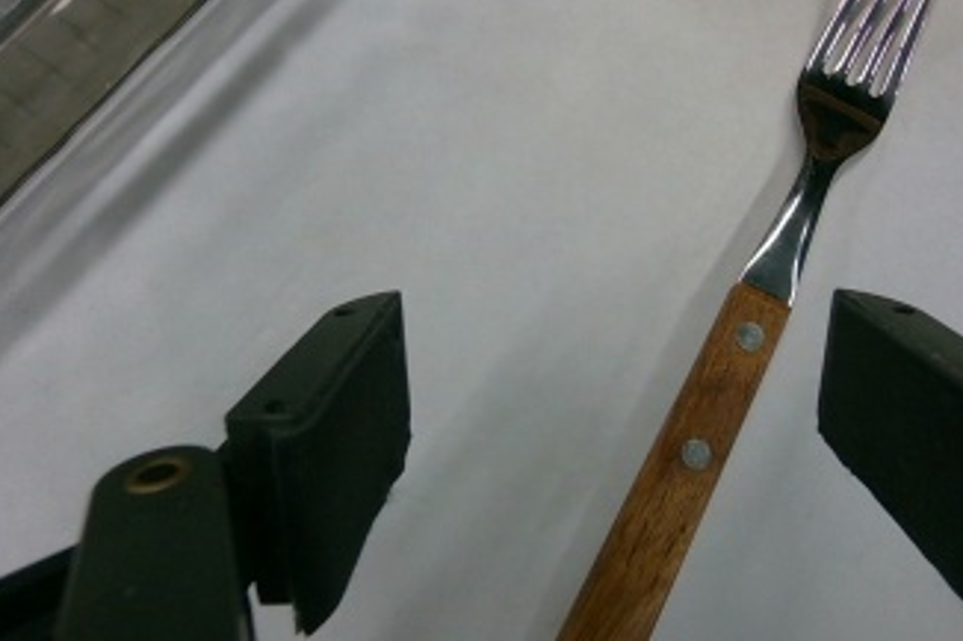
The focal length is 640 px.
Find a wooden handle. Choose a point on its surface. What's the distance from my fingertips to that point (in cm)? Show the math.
Where the fingertips would meet: pixel (618, 329), depth ~ 11.4 cm
Wooden handle: pixel (618, 604), depth ~ 12.3 cm
Ahead = object depth - fingertip depth = 12.3 - 11.4 = 0.9 cm
Right of the fingertips ~ 0.1 cm
Down from the fingertips ~ 5.4 cm
Total distance = sqrt(ahead**2 + right**2 + down**2) = sqrt(0.9**2 + 0.1**2 + 5.4**2) = 5.5 cm
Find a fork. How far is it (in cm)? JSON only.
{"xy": [861, 54], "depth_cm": 16.5}
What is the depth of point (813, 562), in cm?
13.5
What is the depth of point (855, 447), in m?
0.092
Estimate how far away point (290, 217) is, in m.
0.147
